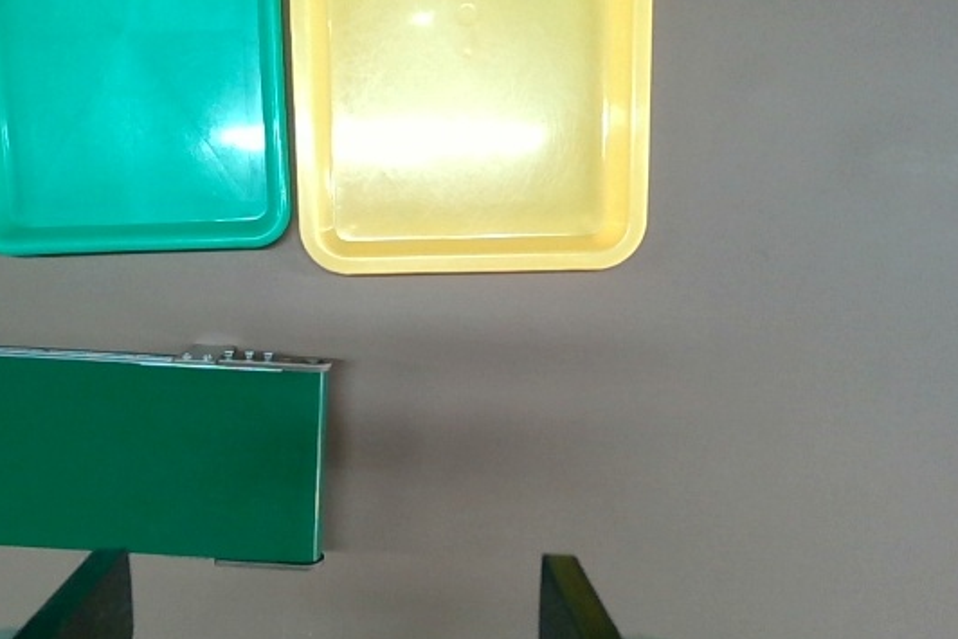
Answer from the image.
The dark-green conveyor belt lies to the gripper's left.
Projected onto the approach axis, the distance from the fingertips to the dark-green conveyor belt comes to 0.35 m.
